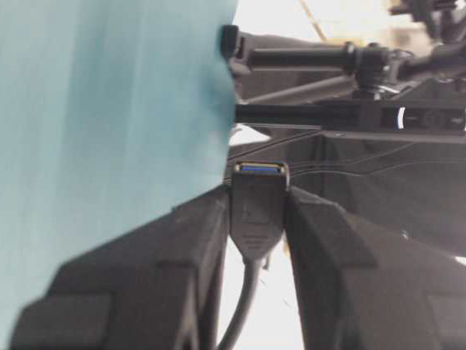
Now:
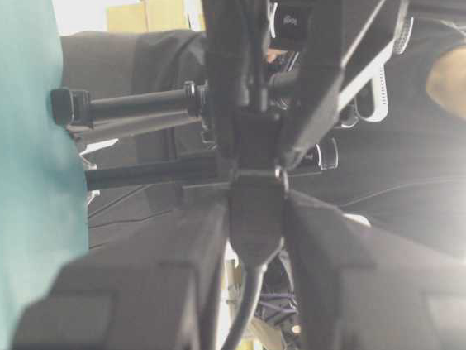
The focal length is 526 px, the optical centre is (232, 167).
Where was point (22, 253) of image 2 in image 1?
[167, 143]
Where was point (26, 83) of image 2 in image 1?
[203, 5]
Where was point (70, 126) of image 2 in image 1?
[233, 61]
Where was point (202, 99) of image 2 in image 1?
[358, 59]
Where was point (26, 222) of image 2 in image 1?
[177, 119]
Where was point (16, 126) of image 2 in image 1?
[187, 35]
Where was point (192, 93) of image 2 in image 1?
[350, 53]
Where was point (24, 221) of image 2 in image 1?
[175, 117]
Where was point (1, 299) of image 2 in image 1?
[141, 168]
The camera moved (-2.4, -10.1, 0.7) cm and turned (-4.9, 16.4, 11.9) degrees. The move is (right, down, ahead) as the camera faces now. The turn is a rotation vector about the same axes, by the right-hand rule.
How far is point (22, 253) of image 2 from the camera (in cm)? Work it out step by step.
In image 1: (167, 143)
Lens distortion: small
Without the rotation = (167, 143) rotated by (4.9, -16.4, -11.9) degrees = (-5, 126)
Parallax in y = 126 - 253 = -127 px
Pixels from centre = 126 - 167 = -41 px
Depth = (focal length · move down - pixels from centre · move ahead) / parallax = (526 · (-10.1) - (-41) · 0.7) / (-127) = (-5312.6 - (-28.7)) / (-127) = -5283.9 / (-127) = 41.6 cm
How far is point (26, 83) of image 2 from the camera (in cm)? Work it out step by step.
In image 1: (203, 5)
Lens distortion: small
Without the rotation = (203, 5) rotated by (4.9, -16.4, -11.9) degrees = (0, -32)
Parallax in y = -32 - 83 = -115 px
Pixels from centre = -32 - 167 = -199 px
Depth = (focal length · move down - pixels from centre · move ahead) / parallax = (526 · (-10.1) - (-199) · 0.7) / (-115) = (-5312.6 - (-139.3)) / (-115) = -5173.3 / (-115) = 45.0 cm
